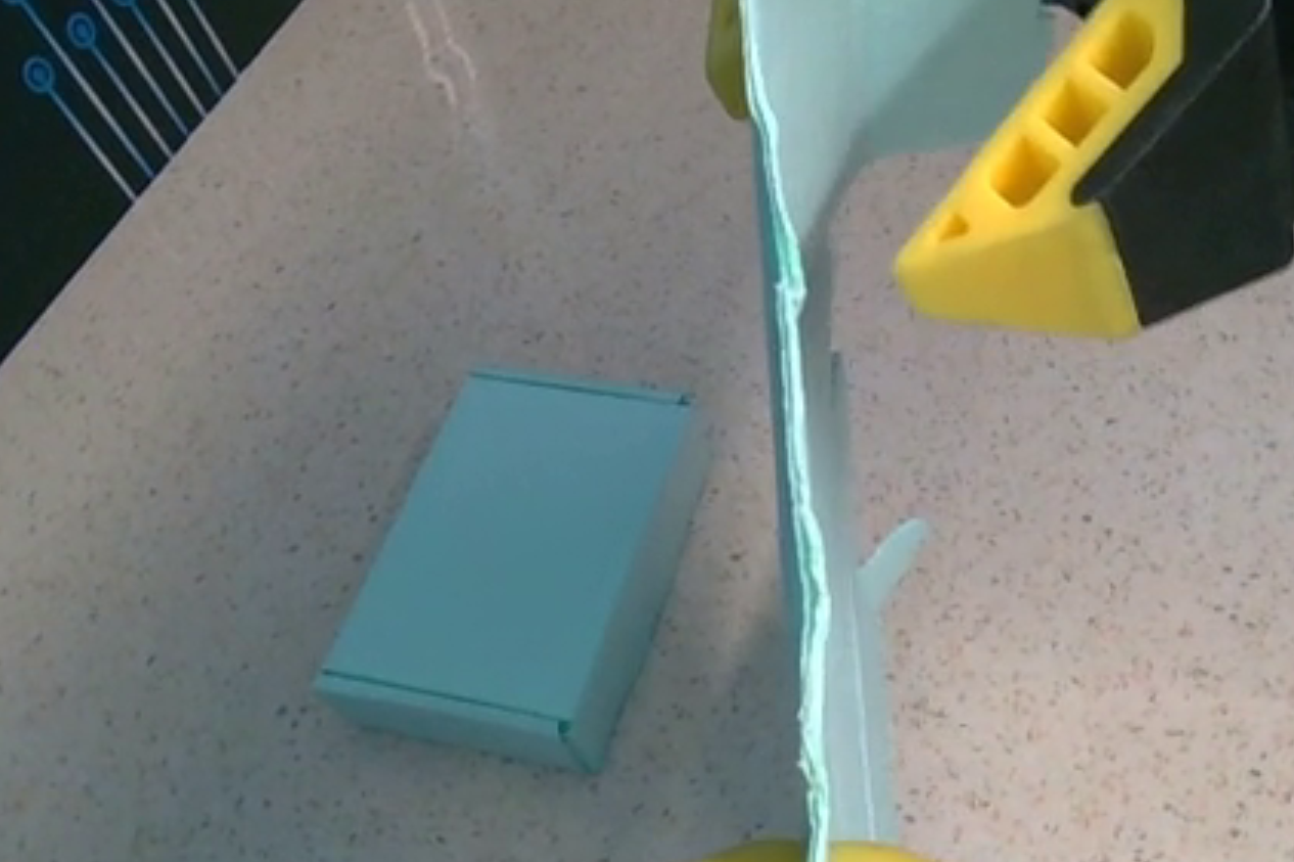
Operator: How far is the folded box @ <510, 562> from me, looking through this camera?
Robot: 45.7 cm
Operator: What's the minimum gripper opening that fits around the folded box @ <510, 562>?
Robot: 11.4 cm
